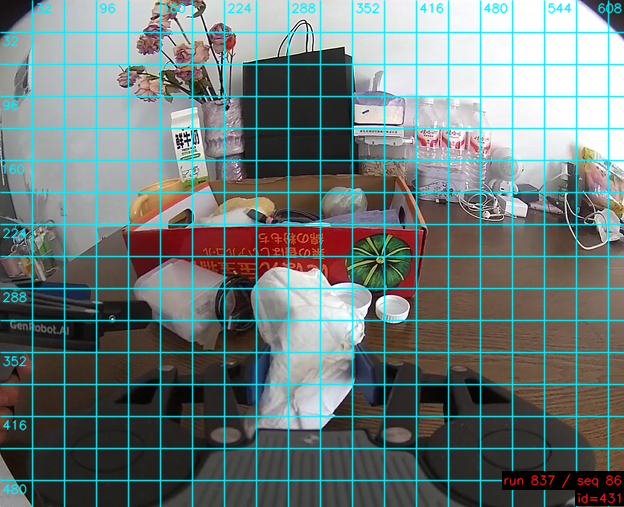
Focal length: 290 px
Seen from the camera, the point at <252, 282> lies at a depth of 258 mm.
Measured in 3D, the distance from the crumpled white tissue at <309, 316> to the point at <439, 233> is 329 mm.
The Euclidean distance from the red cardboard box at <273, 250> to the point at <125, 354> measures 169 mm.
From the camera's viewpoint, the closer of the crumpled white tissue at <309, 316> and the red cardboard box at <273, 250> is the crumpled white tissue.
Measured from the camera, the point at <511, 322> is 222 mm away.
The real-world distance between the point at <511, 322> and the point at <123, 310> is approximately 309 mm.
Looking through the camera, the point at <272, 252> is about 261 mm away.
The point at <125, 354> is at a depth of 216 mm.
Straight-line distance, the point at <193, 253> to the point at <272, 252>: 88 mm.
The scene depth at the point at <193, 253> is 279 mm.
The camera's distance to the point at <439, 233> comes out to 394 mm.
